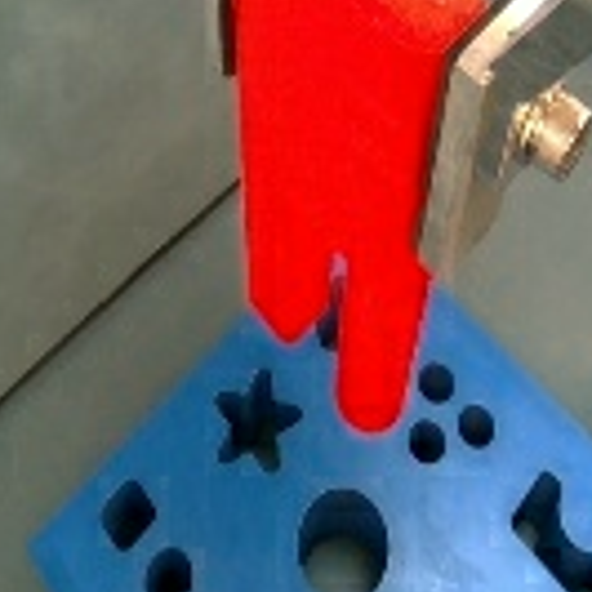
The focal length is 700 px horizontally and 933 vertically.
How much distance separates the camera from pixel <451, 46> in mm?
approx. 117 millimeters

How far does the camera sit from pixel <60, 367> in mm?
approx. 444 millimeters

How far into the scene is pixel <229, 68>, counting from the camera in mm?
approx. 160 millimeters

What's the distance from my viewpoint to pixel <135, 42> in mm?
approx. 451 millimeters

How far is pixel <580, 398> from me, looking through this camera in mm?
approx. 419 millimeters

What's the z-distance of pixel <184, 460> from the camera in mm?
approx. 358 millimeters

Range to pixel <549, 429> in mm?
approx. 356 millimeters

